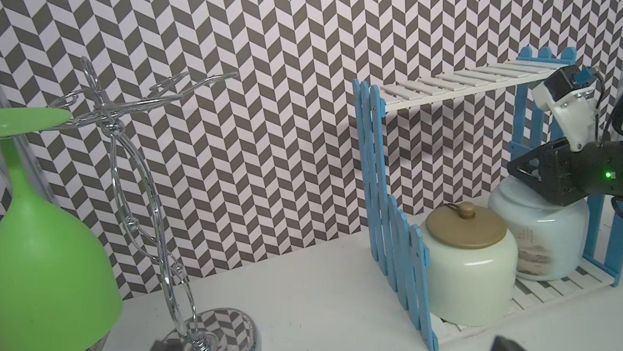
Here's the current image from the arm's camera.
Q: How far is the brown lid located at (469, 226) from where the picture was taken? Answer in inches. A rough figure will do.
A: 16
